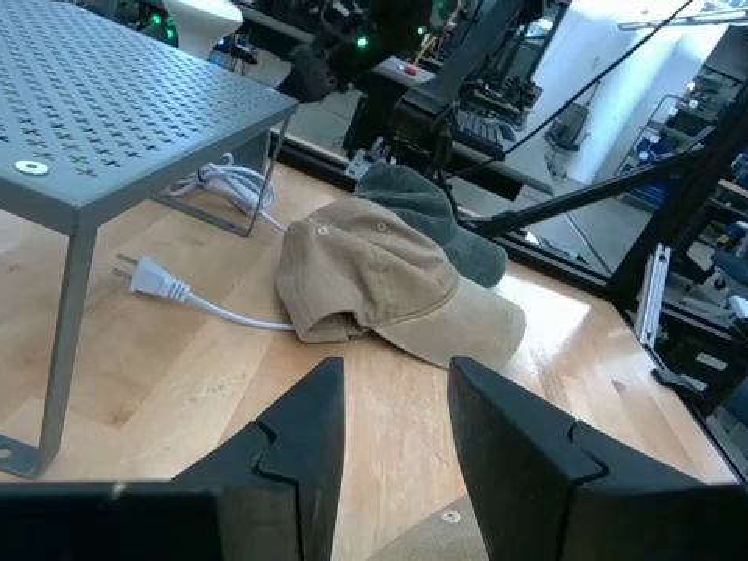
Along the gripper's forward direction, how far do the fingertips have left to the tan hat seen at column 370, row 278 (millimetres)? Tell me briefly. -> 264 mm.
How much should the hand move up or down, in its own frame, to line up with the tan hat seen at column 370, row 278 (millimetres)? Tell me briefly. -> It's 69 mm down in the gripper's frame.
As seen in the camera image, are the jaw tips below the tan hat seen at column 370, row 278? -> Yes.
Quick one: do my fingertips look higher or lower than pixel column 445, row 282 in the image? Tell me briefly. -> The fingertips are lower in the image.
